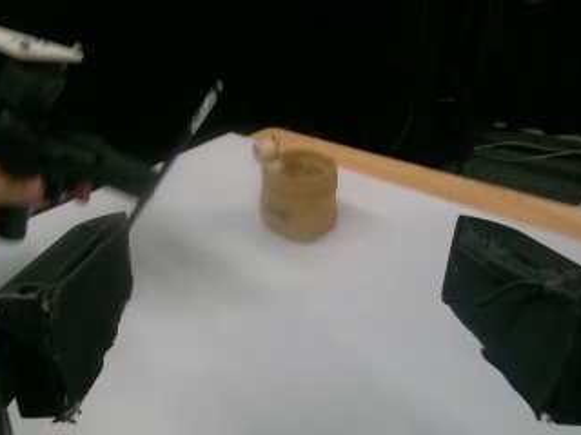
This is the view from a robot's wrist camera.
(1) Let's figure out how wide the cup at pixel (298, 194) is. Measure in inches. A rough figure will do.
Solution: Width-wise, the cup at pixel (298, 194) comes in at 3 in.
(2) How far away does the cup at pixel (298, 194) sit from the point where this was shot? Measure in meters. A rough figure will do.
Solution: In this image, the depth of the cup at pixel (298, 194) is roughly 0.38 m.
